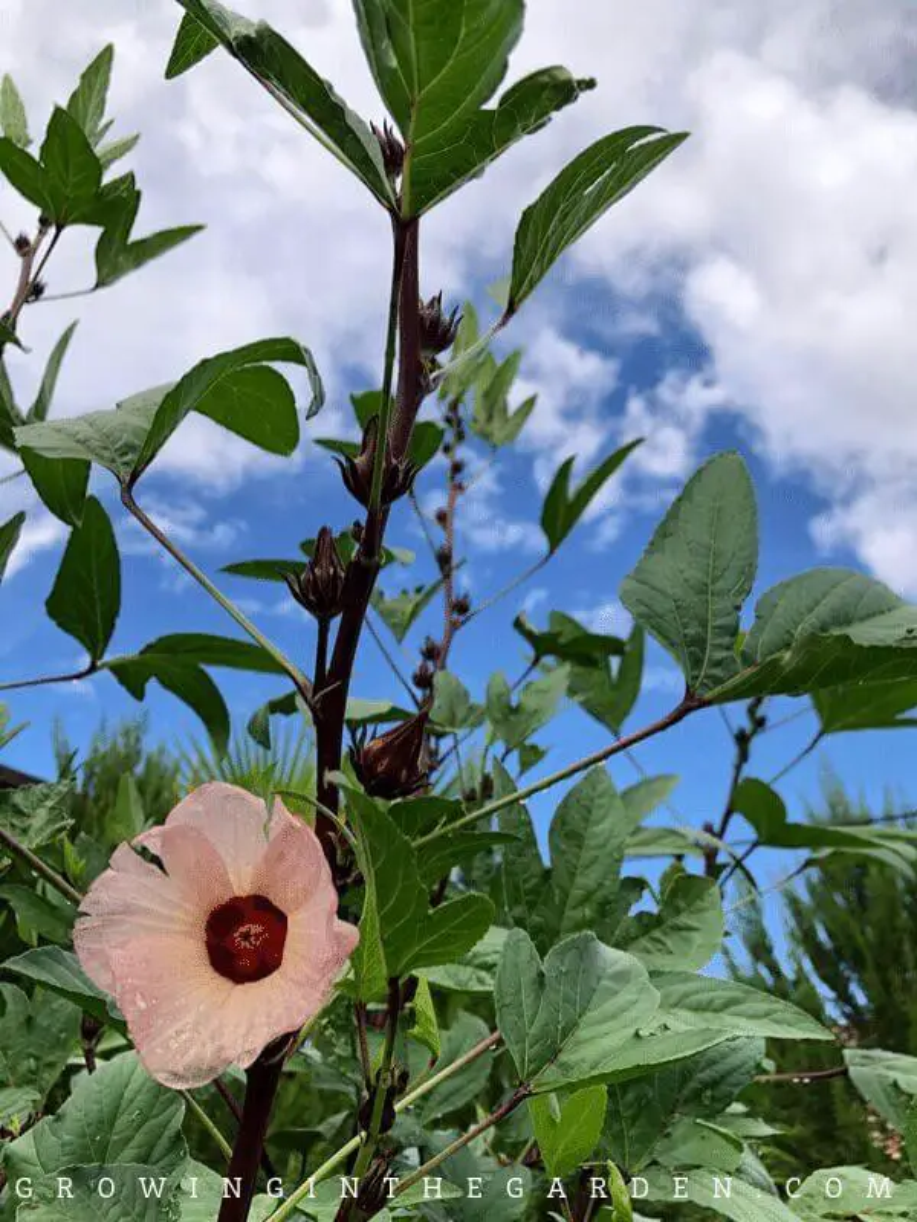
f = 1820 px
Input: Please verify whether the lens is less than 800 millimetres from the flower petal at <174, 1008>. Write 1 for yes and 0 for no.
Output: 1
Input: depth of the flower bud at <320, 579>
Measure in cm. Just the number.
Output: 57.6
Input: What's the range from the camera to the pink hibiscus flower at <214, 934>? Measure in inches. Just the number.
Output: 22.0
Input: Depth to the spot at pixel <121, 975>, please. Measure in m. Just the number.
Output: 0.537
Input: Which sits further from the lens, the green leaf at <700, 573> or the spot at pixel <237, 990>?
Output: green leaf at <700, 573>
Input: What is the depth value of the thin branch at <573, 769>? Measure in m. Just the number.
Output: 0.592
